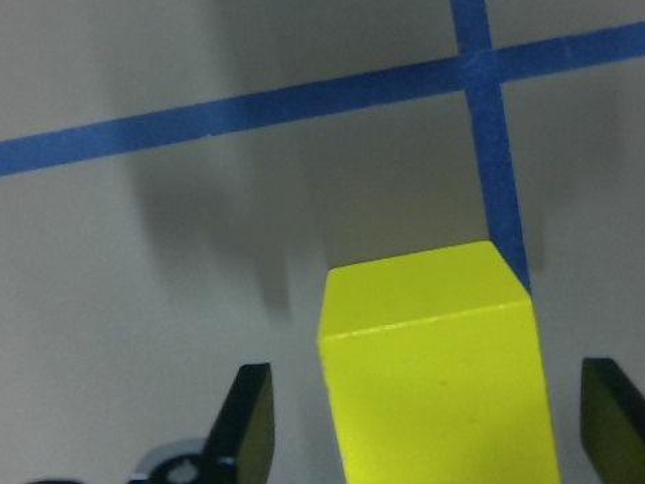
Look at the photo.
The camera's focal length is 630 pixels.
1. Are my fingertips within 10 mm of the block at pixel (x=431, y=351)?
no
